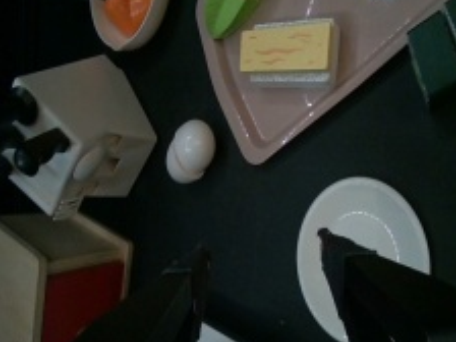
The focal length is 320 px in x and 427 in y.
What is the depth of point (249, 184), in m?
0.318
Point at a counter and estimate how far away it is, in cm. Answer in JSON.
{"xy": [241, 216], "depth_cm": 32.2}
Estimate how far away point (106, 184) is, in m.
0.346
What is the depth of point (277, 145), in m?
0.295
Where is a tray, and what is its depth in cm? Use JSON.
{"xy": [383, 33], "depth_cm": 26.7}
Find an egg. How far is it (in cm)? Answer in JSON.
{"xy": [192, 149], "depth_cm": 30.1}
